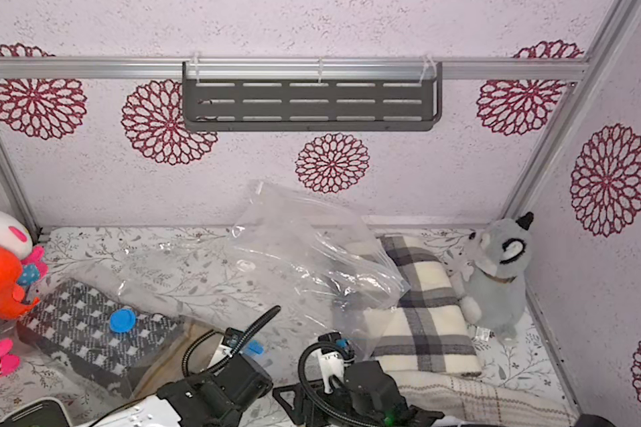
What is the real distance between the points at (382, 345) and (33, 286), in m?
0.77
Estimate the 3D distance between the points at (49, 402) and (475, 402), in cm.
75.9
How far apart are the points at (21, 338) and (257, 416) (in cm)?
48.8
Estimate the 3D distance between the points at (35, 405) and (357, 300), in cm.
64.9
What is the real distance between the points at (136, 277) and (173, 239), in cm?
14.6
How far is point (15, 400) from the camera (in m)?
0.95
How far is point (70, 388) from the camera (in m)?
0.96
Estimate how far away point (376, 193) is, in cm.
121.6
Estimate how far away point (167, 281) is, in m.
1.14
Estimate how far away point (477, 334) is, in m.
1.04
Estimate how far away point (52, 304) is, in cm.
100.7
